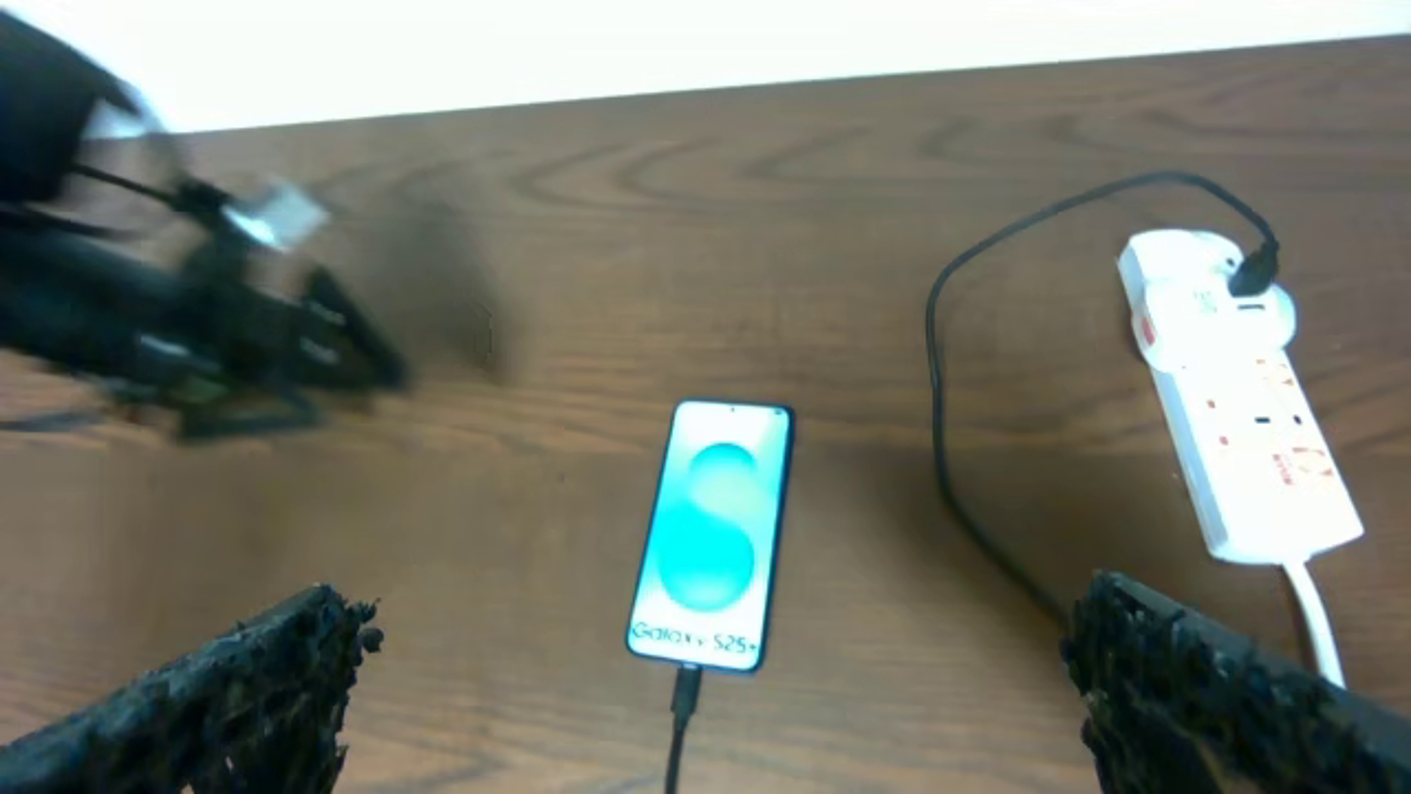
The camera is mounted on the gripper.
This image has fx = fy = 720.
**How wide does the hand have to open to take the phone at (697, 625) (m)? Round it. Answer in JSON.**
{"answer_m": 0.08}

